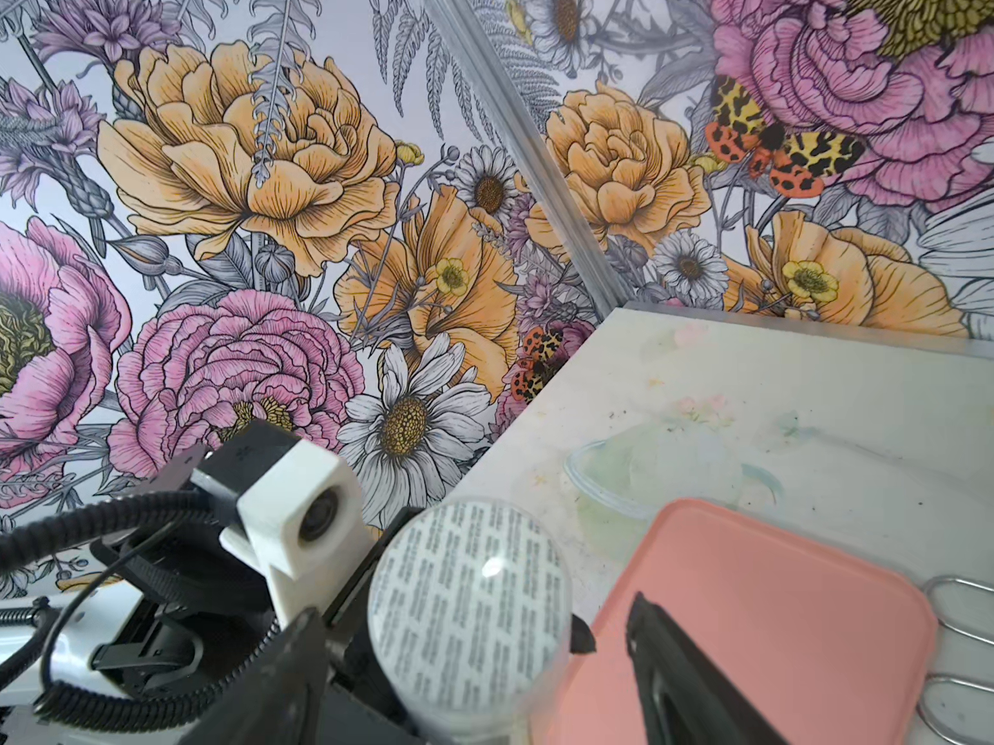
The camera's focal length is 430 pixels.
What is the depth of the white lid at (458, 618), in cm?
9.7
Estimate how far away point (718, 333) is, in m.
0.629
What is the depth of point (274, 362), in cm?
64.3
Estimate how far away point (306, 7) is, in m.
0.567
